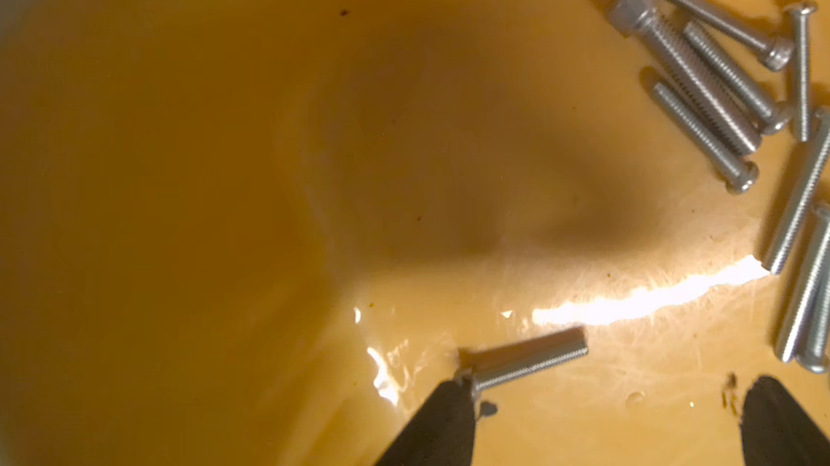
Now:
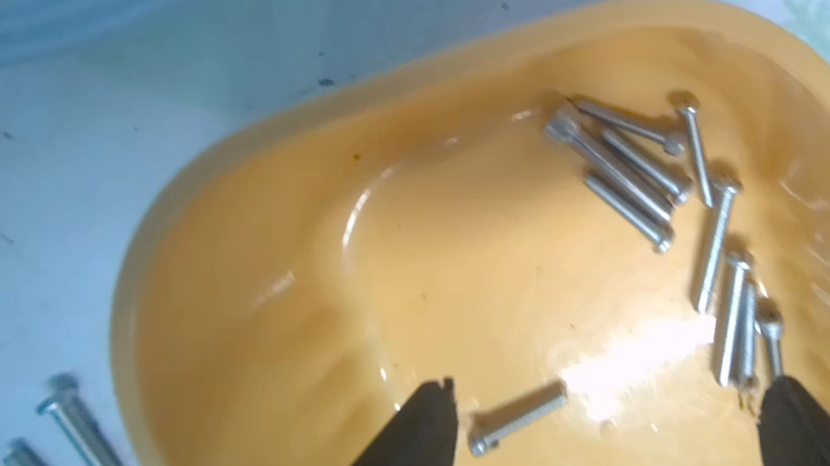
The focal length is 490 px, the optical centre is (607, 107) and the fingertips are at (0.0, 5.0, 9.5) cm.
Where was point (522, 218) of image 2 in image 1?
[563, 127]
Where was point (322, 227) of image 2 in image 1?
[289, 112]
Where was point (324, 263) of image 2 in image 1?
[287, 165]
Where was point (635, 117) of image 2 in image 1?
[728, 13]
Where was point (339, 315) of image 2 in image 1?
[304, 237]
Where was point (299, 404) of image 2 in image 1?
[240, 349]
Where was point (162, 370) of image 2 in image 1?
[5, 309]
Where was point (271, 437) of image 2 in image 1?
[196, 383]
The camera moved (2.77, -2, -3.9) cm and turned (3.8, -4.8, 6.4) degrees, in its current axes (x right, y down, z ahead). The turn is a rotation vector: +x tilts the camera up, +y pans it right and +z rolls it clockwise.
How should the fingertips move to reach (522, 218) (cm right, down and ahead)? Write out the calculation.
Same point in image 1: (563, 127)
Lens distortion: small
With the camera's turn undone = (563, 127) rotated by (-3.8, 4.8, -6.4) degrees = (608, 162)
Disparity in x = 608 - 522 = 86 px
Pixels from centre = 608 - 607 = 1 px
Depth = (focal length * move right - pixels from centre * move ahead) / disparity = (490 * 2.77 - 1 * (-3.9)) / 86 = (1357.3 - (-3.9)) / 86 = 1361.2 / 86 = 15.8 cm
Right of the camera ~ -2.7 cm
Down from the camera ~ 3.3 cm
From the fingertips = (right, down, depth) - fingertips = (-2.7, 3.3, 15.8) - (0.0, 5.0, 9.5) = (-2.7, -1.7, 6.3) cm
Would the fingertips close on that exact spot? no
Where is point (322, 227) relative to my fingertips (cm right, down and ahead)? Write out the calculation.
Same point in image 1: (289, 112)
Lens distortion: small, but non-square pixels can throw off triangulation
Depth ~ 15.1 cm
Right of the camera ~ -8.8 cm
Down from the camera ~ 3.4 cm
From the fingertips = (right, down, depth) - fingertips = (-8.8, 3.4, 15.1) - (0.0, 5.0, 9.5) = (-8.8, -1.6, 5.6) cm
Would the fingertips close on that exact spot? no
